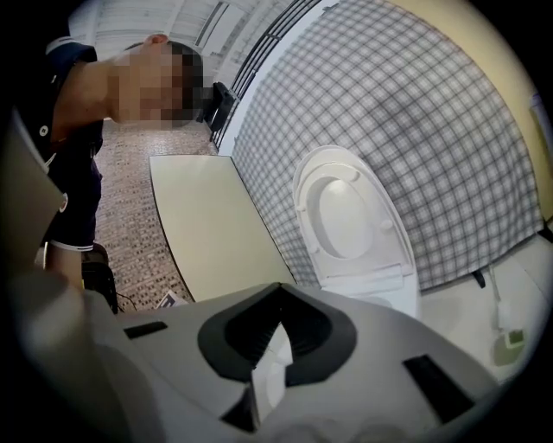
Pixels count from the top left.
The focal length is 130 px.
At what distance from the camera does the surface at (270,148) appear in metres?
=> 0.905
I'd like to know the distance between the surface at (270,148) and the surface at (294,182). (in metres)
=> 0.494
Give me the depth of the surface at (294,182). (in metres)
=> 0.595
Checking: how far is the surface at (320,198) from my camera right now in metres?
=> 0.538
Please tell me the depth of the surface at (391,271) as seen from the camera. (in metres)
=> 0.324
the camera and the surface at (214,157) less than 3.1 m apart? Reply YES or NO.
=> YES.
